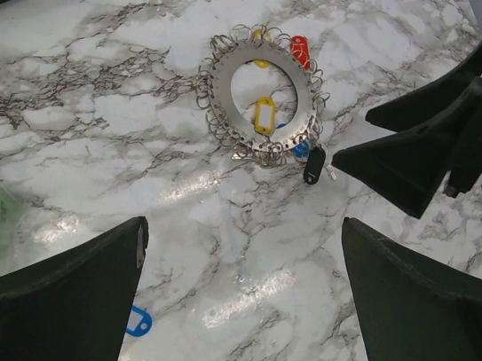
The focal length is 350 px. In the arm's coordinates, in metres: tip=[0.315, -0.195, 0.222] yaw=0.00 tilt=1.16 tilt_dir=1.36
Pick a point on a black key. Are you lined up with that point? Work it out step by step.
Black key: at (315, 161)
Where the gripper would land if lowered straight down: (158, 247)
Error right in the picture: about 0.177 m
Error up in the picture: about 0.105 m
Picture right, in the arm's axes = (cos(yaw), sin(yaw)) = (cos(0.00), sin(0.00)) = (1.000, 0.000)
Picture up, in the arm's axes = (-sin(yaw), cos(yaw)) = (0.000, 1.000)
Move = error right * picture right + error up * picture up = 0.177 * (1.000, 0.000) + 0.105 * (0.000, 1.000) = (0.177, 0.105) m
Target = tip + move = (0.315, -0.195) + (0.177, 0.105) = (0.492, -0.090) m
Distance to move = sqrt(0.177^2 + 0.105^2) = 0.206 m
Lined up (within 0.02 m)? 0.206 >= 0.02, so no
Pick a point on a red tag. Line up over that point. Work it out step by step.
Red tag: at (300, 48)
Where the gripper would land if lowered straight down: (158, 247)
Error right in the picture: about 0.158 m
Error up in the picture: about 0.251 m
Picture right, in the arm's axes = (cos(yaw), sin(yaw)) = (cos(0.00), sin(0.00)) = (1.000, 0.000)
Picture up, in the arm's axes = (-sin(yaw), cos(yaw)) = (0.000, 1.000)
Move = error right * picture right + error up * picture up = 0.158 * (1.000, 0.000) + 0.251 * (0.000, 1.000) = (0.158, 0.251) m
Target = tip + move = (0.315, -0.195) + (0.158, 0.251) = (0.473, 0.056) m
Distance to move = sqrt(0.158^2 + 0.251^2) = 0.297 m
Lined up already (within 0.02 m)? 0.297 >= 0.02, so no
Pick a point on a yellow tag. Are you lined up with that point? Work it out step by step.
Yellow tag: at (264, 123)
Where the gripper would land if lowered straight down: (158, 247)
Error right in the picture: about 0.108 m
Error up in the picture: about 0.141 m
Picture right, in the arm's axes = (cos(yaw), sin(yaw)) = (cos(0.00), sin(0.00)) = (1.000, 0.000)
Picture up, in the arm's axes = (-sin(yaw), cos(yaw)) = (0.000, 1.000)
Move = error right * picture right + error up * picture up = 0.108 * (1.000, 0.000) + 0.141 * (0.000, 1.000) = (0.108, 0.141) m
Target = tip + move = (0.315, -0.195) + (0.108, 0.141) = (0.423, -0.054) m
Distance to move = sqrt(0.108^2 + 0.141^2) = 0.178 m
Lined up (within 0.02 m)? 0.178 >= 0.02, so no
